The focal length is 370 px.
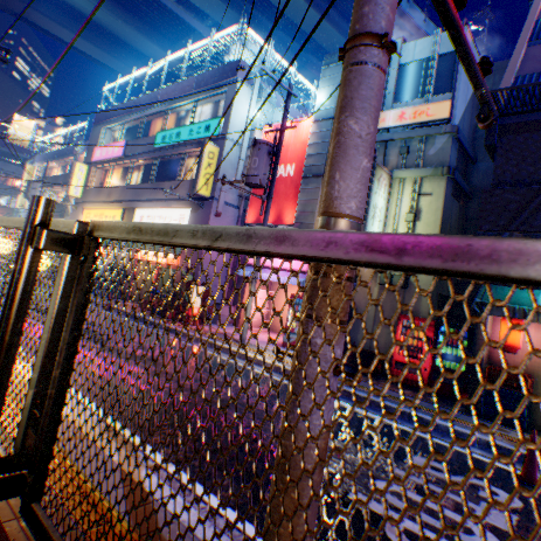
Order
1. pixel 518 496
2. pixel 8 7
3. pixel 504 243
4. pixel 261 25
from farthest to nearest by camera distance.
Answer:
pixel 8 7, pixel 261 25, pixel 518 496, pixel 504 243

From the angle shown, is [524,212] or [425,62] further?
[425,62]

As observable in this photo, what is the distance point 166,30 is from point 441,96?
113 feet

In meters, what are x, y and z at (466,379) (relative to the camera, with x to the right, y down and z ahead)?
(5.34, 2.91, 10.33)

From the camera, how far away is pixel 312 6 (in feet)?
87.4

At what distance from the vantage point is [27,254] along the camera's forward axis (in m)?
1.46

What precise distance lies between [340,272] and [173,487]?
3846 millimetres

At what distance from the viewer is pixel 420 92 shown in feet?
43.8

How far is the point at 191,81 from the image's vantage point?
66.1 ft

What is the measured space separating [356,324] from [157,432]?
9364 millimetres

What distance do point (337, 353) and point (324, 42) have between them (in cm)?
3472

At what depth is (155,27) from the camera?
36.3 metres

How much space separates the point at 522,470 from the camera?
20.8ft

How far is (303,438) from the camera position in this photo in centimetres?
153

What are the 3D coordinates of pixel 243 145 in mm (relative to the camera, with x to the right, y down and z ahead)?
(-1314, -6188, 17937)

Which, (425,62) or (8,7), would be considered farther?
(8,7)

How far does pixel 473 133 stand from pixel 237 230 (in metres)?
16.5

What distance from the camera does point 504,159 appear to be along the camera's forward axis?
28.6ft

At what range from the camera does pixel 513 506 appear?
535 centimetres

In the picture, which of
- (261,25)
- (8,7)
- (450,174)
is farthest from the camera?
(8,7)

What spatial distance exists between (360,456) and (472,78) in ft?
11.0

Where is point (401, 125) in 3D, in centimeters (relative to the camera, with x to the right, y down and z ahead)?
(479, -535, 1327)

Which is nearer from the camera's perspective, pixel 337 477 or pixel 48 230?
pixel 48 230
